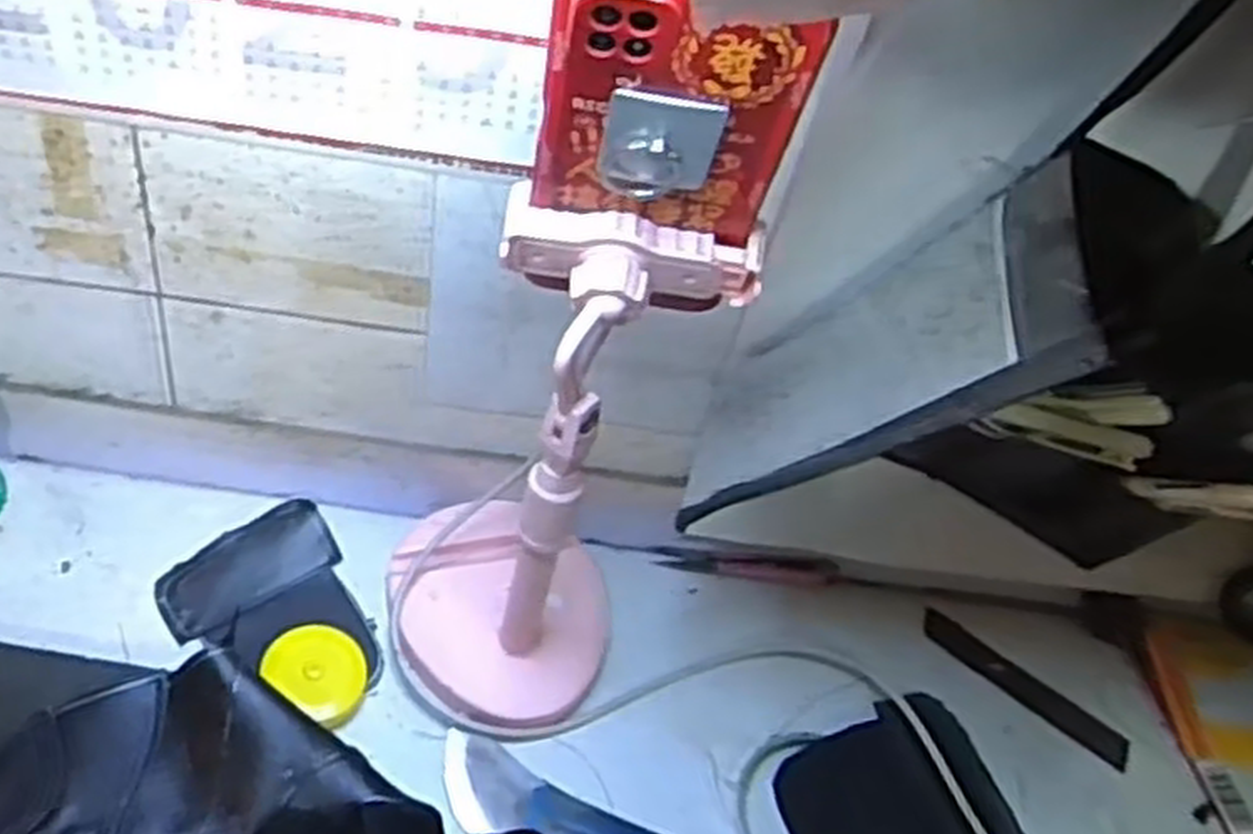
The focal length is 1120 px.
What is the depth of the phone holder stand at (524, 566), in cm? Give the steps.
Opposite edges: (633, 214), (469, 720)
Physical span ≈ 22.9 cm
Span in pixels = sqrt((633 - 469)^2 + (720 - 214)^2) = 532 px
Depth = focal length * physical span / span in pixels = 1120 * 22.9 / 532 = 48.2 cm
